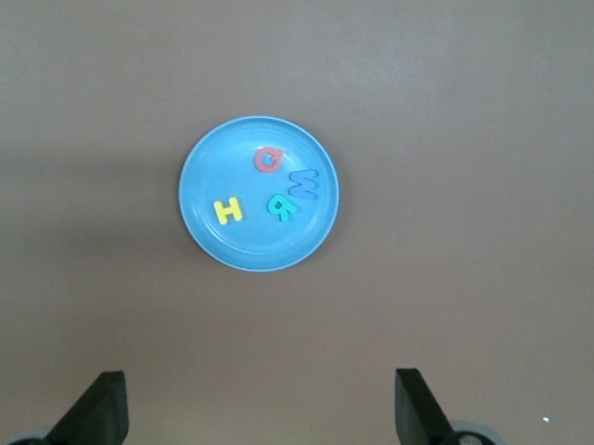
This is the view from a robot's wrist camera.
please estimate depth for the blue plate at (208,233)
Use a full sentence.
Relative to the camera, the blue plate at (208,233) sits at a depth of 588 millimeters.

What is the distance between point (472,83) and point (385,266), measured point to point? Use a full sentence.
A straight line from point (472,83) to point (385,266) would be 260 millimeters long.

The blue plate at (208,233) and point (470,194): distance? Use a full sentence.
The vector from the blue plate at (208,233) to point (470,194) has a length of 347 millimeters.

